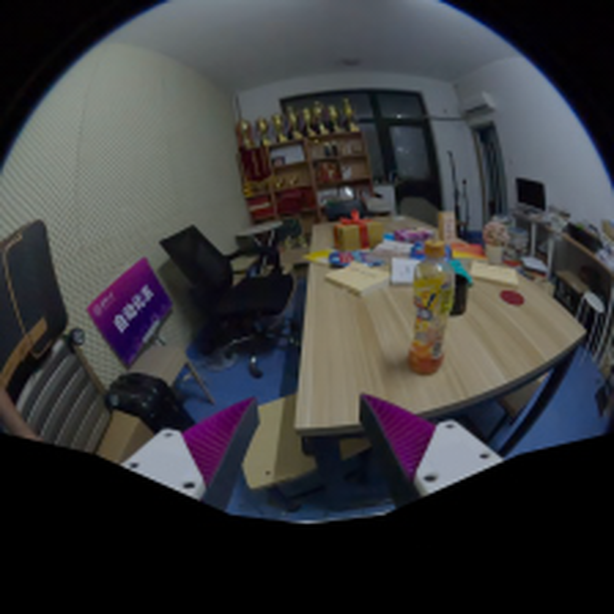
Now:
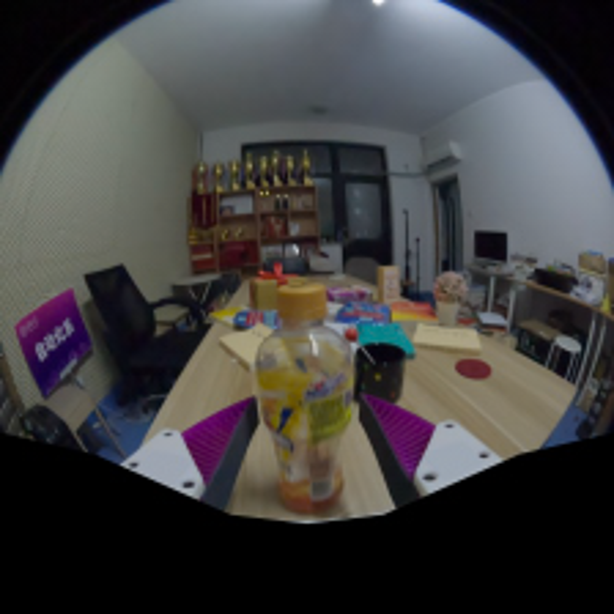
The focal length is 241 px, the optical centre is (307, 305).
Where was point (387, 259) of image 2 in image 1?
[438, 199]
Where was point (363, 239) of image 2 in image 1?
[412, 180]
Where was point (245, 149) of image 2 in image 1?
[284, 103]
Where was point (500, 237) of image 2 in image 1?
[538, 187]
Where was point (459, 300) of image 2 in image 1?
[502, 244]
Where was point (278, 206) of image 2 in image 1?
[328, 153]
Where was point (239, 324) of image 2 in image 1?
[335, 263]
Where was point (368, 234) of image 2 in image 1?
[417, 175]
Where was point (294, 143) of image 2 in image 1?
[332, 93]
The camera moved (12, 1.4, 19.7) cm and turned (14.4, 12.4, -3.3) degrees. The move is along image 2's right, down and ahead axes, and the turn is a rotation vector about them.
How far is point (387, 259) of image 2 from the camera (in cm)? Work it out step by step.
In image 1: (438, 199)
Lens distortion: too large to triangulate
Depth by eye ≈ 369.1 cm
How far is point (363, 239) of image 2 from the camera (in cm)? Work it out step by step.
In image 1: (412, 180)
Lens distortion: too large to triangulate
Depth by eye ≈ 357.8 cm
